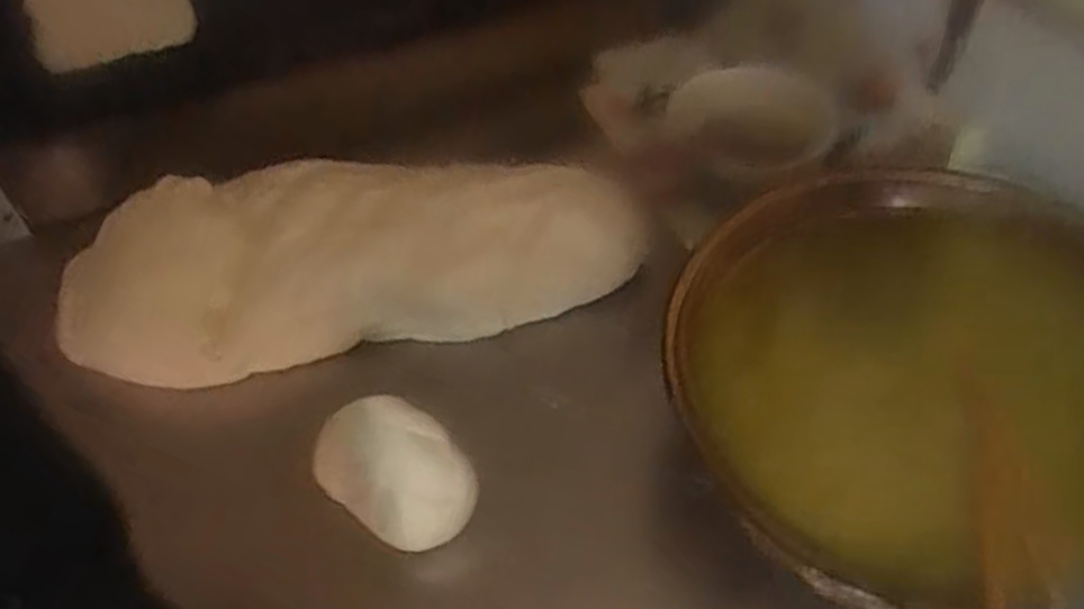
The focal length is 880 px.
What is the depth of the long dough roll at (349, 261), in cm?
52.3
